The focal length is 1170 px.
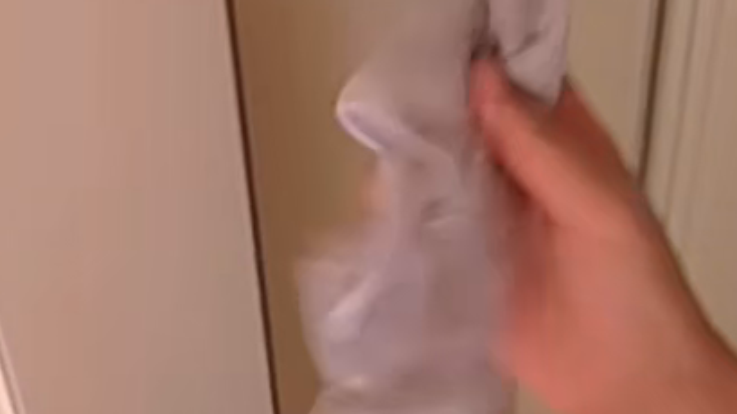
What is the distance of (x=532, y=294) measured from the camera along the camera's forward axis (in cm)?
38.3

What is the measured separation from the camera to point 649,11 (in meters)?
1.571

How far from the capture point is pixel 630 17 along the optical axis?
62.16 inches

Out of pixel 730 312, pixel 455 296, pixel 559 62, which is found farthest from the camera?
pixel 730 312

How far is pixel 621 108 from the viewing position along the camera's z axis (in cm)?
164.2

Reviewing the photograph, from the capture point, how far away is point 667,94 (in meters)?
1.640

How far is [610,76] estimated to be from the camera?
5.334ft

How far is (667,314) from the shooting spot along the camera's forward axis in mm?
363

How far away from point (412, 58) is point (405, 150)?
0.028m

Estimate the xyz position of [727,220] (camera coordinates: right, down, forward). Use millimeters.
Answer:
(506, 19, 1684)

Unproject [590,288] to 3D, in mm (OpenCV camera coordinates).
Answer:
(68, 25, 364)

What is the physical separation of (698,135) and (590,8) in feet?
0.774

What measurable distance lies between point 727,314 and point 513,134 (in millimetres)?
1527

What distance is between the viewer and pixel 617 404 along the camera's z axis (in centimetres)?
38.3

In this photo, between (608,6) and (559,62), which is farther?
(608,6)

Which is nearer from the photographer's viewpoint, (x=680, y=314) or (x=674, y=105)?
(x=680, y=314)

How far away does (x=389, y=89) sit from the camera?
0.329 metres

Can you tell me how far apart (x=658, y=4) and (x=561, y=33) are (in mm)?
1265

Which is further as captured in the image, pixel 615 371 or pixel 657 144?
pixel 657 144

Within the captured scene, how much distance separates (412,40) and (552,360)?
12.0 cm

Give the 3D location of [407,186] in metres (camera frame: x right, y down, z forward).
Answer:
(0.011, -0.006, 0.324)

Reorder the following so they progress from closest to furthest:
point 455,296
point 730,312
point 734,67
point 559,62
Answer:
1. point 455,296
2. point 559,62
3. point 734,67
4. point 730,312
